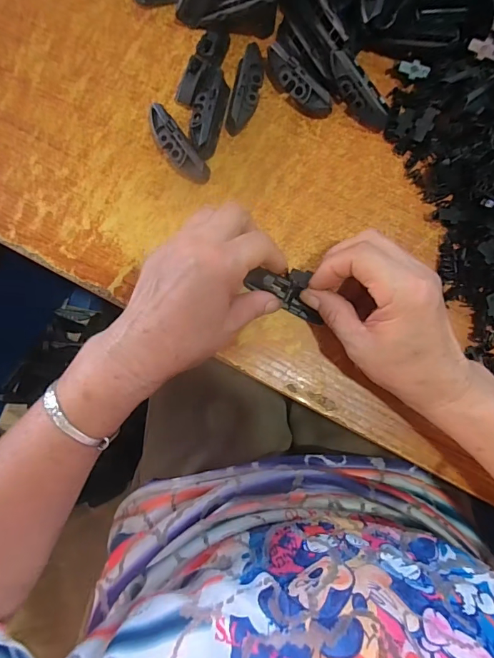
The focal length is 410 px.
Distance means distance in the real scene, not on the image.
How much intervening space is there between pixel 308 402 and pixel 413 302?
4.79 inches

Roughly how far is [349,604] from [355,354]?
0.14 m

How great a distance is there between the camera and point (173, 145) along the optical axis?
12.75 inches

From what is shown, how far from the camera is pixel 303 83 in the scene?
0.33 m

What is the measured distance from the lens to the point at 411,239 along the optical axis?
34.1 cm

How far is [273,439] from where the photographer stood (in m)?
0.44

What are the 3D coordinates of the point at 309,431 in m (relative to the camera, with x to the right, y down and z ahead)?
(0.070, 0.114, 0.453)

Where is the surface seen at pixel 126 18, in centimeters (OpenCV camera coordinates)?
(-10.4, -27.0, 35.3)

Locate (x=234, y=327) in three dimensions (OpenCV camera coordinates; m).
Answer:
(-0.009, -0.001, 0.283)

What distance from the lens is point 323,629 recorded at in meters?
0.21

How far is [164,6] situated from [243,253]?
25.5 cm

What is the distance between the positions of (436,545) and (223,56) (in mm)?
421

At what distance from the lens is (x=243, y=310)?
0.960 feet

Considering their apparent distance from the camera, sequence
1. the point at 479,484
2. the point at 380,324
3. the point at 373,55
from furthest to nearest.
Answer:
the point at 373,55 → the point at 479,484 → the point at 380,324

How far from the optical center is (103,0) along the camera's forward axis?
1.158 feet

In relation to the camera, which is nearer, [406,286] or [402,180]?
[406,286]

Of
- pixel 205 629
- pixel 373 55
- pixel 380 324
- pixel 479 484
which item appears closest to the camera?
pixel 205 629

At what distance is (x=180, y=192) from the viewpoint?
0.34 metres

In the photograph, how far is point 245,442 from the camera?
16.77 inches

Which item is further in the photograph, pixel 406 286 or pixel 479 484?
pixel 479 484

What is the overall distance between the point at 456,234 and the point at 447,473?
7.68 inches

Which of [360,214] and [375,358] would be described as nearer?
[375,358]

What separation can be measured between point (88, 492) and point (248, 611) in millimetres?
731
